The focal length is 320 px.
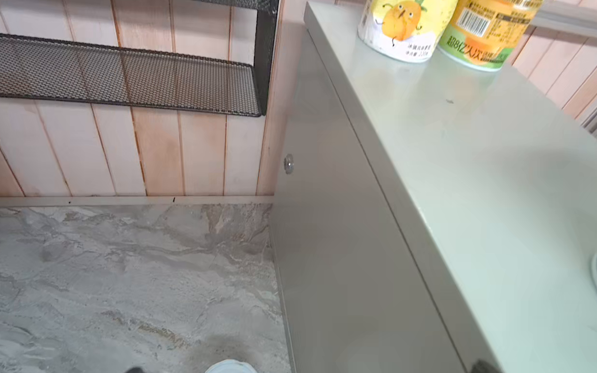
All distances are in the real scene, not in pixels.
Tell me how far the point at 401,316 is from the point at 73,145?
546 millimetres

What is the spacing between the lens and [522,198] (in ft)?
0.629

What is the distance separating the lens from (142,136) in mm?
531

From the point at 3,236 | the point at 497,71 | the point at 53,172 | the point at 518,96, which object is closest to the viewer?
the point at 518,96

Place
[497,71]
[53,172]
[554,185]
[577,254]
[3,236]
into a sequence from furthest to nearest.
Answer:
[53,172], [3,236], [497,71], [554,185], [577,254]

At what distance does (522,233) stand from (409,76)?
0.500 ft

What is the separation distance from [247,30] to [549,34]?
0.511m

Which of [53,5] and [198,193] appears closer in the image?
[53,5]

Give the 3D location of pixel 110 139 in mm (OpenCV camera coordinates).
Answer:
(-296, -68, 524)

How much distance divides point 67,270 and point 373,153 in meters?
0.476

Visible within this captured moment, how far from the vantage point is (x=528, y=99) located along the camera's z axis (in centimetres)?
29.3

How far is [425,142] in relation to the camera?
21.2 cm

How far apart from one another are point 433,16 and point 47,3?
1.413ft

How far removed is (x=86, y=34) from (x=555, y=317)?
0.530 m

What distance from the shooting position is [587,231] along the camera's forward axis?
184 millimetres

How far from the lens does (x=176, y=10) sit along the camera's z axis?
1.403 feet

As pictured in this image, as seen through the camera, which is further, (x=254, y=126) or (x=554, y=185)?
(x=254, y=126)

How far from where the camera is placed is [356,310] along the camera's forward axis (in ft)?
0.786

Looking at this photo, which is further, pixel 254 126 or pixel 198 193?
pixel 198 193

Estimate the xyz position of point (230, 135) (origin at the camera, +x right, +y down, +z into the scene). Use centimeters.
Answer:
(-11.6, -7.9, 56.0)

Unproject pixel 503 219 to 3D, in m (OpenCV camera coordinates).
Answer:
(0.114, 0.017, 0.176)

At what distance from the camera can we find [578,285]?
15.4cm

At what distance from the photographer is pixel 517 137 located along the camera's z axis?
24.1 cm
